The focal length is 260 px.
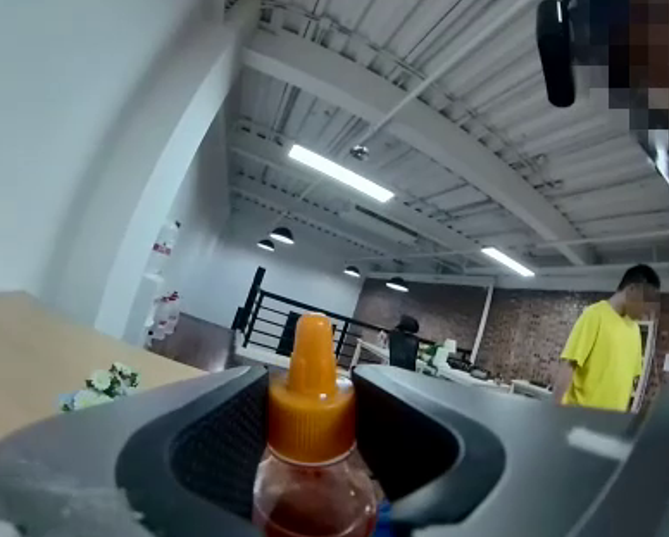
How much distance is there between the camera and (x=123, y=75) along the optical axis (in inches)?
28.42

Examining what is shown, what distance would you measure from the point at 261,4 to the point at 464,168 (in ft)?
6.990

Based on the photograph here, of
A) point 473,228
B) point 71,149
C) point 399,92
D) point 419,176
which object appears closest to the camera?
point 71,149

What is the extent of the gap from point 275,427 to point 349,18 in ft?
7.024

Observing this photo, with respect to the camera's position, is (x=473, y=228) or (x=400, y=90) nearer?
(x=400, y=90)

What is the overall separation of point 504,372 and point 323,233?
4.207 m

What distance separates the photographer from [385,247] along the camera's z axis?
497.3cm

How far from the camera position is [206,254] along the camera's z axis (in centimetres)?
418.6

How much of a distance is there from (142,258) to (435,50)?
7.885 ft

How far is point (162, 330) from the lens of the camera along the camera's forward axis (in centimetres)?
254.9

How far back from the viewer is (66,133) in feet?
1.893

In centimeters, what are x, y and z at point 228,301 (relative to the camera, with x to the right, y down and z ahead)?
(-185.1, 61.4, 436.2)

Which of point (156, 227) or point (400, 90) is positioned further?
point (400, 90)

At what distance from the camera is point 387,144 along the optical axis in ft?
8.704

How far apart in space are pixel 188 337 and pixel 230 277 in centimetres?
143.1

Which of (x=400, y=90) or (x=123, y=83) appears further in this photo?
(x=400, y=90)

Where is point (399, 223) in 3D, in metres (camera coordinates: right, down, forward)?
(1.062, -0.714, 4.176)

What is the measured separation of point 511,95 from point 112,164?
106.05 inches

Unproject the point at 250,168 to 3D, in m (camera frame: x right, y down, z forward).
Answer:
(-1.397, -1.683, 4.011)

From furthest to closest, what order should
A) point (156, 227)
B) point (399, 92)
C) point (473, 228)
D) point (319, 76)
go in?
point (473, 228) → point (399, 92) → point (319, 76) → point (156, 227)

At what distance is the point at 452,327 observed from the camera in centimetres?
518.5

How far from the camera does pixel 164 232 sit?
5.787 feet

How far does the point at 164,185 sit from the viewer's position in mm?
1266
